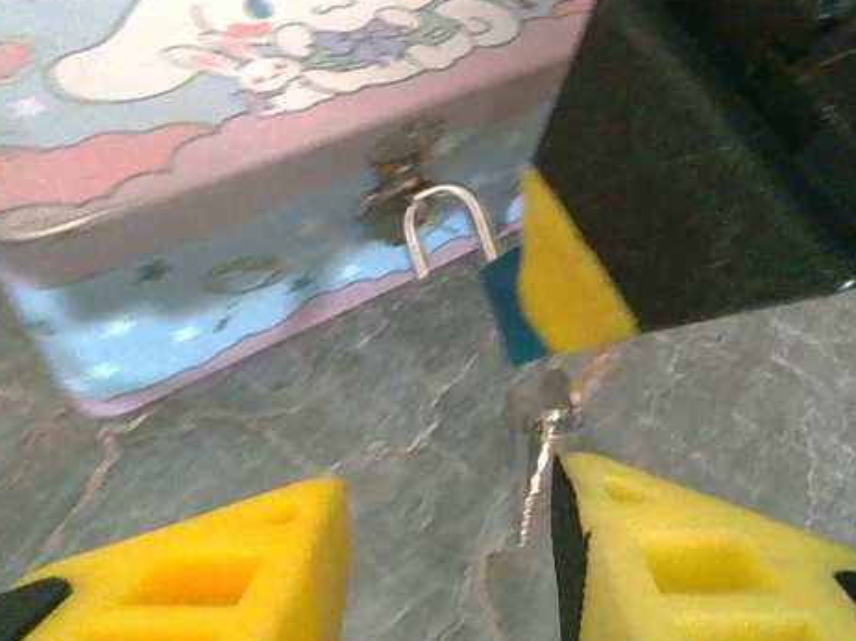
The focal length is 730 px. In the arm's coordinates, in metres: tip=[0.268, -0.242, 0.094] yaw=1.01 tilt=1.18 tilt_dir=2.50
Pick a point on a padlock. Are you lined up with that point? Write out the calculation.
Padlock: at (503, 303)
Spot straight below the gripper: (383, 638)
Offset right in the image ≈ 0.019 m
Offset up in the image ≈ 0.058 m
Image right, in the arm's axes = (cos(yaw), sin(yaw)) = (cos(1.01), sin(1.01)) = (0.532, 0.847)
Image up, in the arm's axes = (-sin(yaw), cos(yaw)) = (-0.847, 0.532)
Move = offset right × image right + offset up × image up = 0.019 × (0.532, 0.847) + 0.058 × (-0.847, 0.532) = (-0.039, 0.047) m
New position = tip + move = (0.268, -0.242) + (-0.039, 0.047) = (0.229, -0.195) m
Length of the move = √((-0.039)² + 0.047²) = 0.061 m
Lined up (within 0.02 m)? 0.061 ≥ 0.02, so no
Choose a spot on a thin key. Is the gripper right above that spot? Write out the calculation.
Thin key: at (538, 460)
Spot straight below the gripper: (383, 638)
Offset right in the image ≈ 0.038 m
Offset up in the image ≈ 0.041 m
Image right, in the arm's axes = (cos(yaw), sin(yaw)) = (cos(1.01), sin(1.01)) = (0.532, 0.847)
Image up, in the arm's axes = (-sin(yaw), cos(yaw)) = (-0.847, 0.532)
Move = offset right × image right + offset up × image up = 0.038 × (0.532, 0.847) + 0.041 × (-0.847, 0.532) = (-0.015, 0.054) m
New position = tip + move = (0.268, -0.242) + (-0.015, 0.054) = (0.253, -0.188) m
Length of the move = √((-0.015)² + 0.054²) = 0.056 m
Lined up (within 0.02 m)? 0.056 ≥ 0.02, so no
